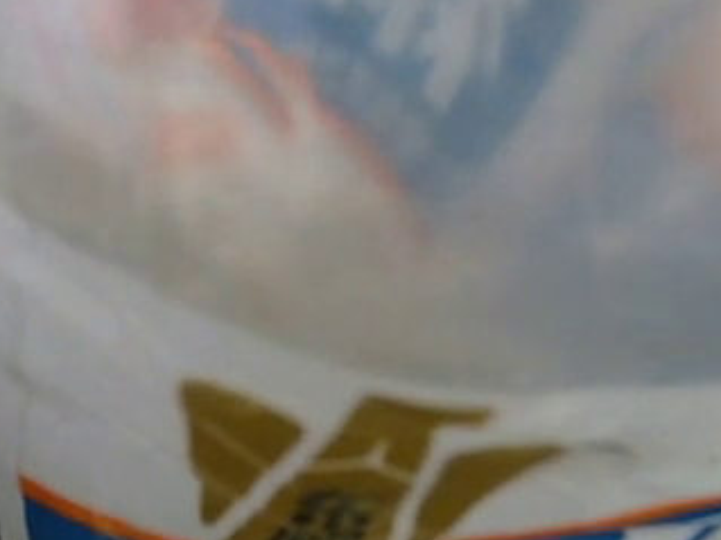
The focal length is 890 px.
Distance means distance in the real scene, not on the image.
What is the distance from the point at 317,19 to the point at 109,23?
0.048 feet

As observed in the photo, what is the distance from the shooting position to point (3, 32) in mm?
61

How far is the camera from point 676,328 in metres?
0.066

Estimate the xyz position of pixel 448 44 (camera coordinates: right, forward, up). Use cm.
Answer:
(0.6, 6.1, 1.5)

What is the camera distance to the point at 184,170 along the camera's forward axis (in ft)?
0.201

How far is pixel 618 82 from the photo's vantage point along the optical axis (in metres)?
0.064

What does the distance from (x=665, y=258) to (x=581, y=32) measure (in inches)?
0.66

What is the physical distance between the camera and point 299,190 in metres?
0.062

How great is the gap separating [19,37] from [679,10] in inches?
1.79

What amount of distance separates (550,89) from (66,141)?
0.111ft

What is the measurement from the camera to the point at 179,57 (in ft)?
0.200

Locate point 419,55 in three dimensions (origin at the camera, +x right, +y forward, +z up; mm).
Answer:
(4, 61, 14)

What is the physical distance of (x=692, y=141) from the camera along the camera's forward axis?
0.213ft

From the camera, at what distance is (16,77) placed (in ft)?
0.202

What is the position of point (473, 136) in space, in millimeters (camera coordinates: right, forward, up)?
(7, 62, 9)

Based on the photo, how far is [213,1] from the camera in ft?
0.198
